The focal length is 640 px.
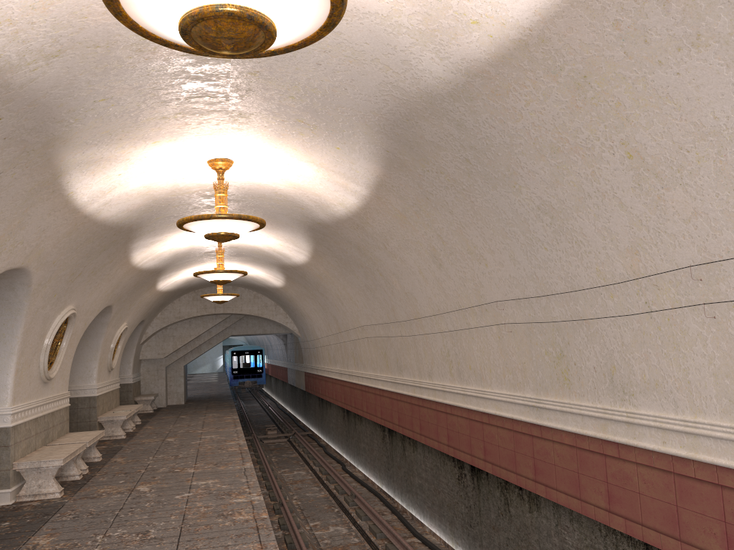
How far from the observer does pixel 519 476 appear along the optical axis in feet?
21.2

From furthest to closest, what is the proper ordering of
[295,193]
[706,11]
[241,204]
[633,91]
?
[241,204] > [295,193] > [633,91] > [706,11]

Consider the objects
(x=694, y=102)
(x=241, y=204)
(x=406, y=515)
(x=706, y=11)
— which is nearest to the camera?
(x=706, y=11)

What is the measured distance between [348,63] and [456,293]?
11.1 ft

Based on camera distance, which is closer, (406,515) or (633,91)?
(633,91)

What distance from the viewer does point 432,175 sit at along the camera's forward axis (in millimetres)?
5894

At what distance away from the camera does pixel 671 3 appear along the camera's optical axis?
9.44 ft

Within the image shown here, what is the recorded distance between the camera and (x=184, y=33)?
2595 millimetres

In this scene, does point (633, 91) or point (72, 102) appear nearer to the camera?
point (633, 91)

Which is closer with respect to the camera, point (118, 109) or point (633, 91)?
point (633, 91)

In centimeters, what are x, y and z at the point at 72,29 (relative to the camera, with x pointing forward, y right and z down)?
(394, -183, -152)

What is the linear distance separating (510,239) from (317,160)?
97.1 inches

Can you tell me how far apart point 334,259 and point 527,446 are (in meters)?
5.59

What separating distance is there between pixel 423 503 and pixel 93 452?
19.2ft

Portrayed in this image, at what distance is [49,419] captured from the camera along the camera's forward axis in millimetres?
10079

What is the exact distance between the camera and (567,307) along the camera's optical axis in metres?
5.24

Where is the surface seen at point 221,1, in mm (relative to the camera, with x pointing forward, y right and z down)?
(2444, -558, -1054)

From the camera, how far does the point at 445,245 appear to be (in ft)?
22.6

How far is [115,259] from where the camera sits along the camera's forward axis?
409 inches

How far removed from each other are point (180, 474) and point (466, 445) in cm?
448

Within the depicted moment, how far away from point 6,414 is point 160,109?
16.6 ft

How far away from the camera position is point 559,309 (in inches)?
211

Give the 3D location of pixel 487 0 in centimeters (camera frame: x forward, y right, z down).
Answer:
(352, 66, -152)
